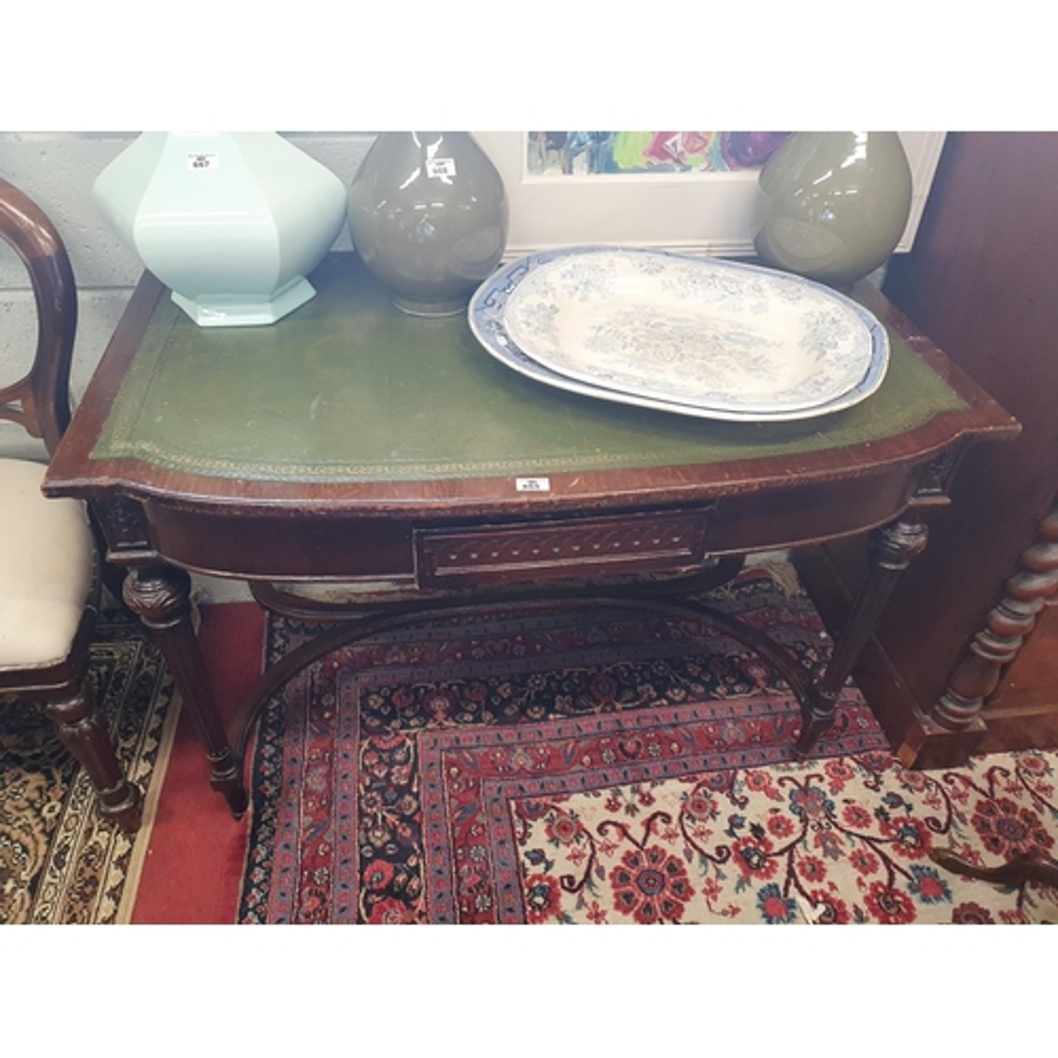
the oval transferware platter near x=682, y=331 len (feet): 1.6
